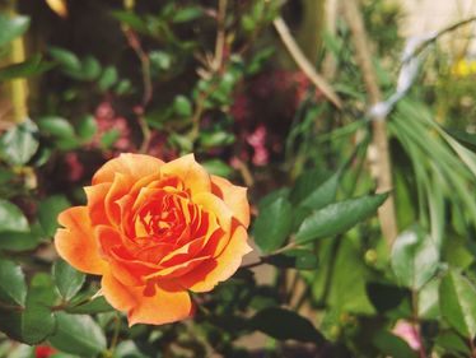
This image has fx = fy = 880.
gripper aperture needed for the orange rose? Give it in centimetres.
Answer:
6.6 cm
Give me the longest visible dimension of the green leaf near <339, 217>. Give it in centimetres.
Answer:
4.1 cm
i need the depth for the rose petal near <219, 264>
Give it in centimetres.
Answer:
29.9 cm
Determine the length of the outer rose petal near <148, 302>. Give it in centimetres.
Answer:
3.1 cm
